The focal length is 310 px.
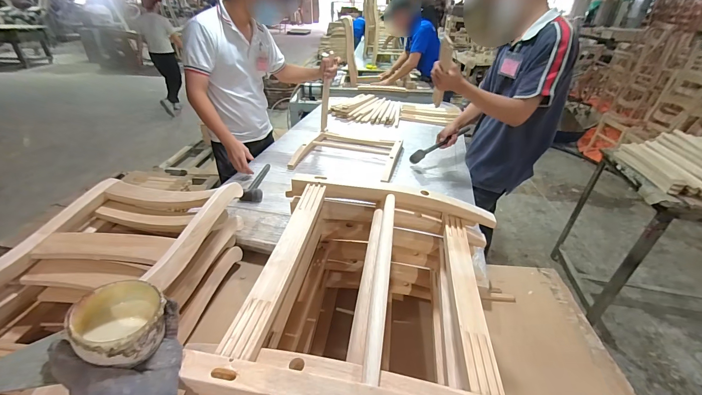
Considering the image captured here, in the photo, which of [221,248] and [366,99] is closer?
[221,248]

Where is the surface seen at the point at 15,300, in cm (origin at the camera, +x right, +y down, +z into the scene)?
(-78.9, 24.3, 71.9)

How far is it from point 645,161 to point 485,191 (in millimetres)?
825

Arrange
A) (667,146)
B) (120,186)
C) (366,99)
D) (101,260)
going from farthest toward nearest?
(366,99) → (667,146) → (120,186) → (101,260)

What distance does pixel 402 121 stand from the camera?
2081 mm

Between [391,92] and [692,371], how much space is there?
8.237 ft

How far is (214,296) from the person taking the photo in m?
0.862

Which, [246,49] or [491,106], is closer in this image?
[491,106]

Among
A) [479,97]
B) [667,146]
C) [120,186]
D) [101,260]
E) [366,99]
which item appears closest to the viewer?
[101,260]

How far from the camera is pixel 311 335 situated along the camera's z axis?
690mm

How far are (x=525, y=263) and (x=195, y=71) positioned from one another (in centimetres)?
226.3

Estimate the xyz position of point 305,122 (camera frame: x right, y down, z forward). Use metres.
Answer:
(-0.302, -0.498, 2.047)

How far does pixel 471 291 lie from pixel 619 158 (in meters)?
1.645

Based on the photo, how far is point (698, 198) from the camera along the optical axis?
1264mm

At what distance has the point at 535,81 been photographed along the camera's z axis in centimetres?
112.5

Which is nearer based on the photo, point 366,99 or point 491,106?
point 491,106

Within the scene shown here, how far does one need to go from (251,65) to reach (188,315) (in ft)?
3.804

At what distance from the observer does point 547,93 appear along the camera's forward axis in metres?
1.104

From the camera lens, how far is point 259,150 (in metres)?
1.623

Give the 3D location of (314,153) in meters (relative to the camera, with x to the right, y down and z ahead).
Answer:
(-0.189, -0.228, 1.597)

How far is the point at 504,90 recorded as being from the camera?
130.6 centimetres

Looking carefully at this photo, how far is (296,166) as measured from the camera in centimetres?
145.1

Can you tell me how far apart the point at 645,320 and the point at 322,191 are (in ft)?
7.106
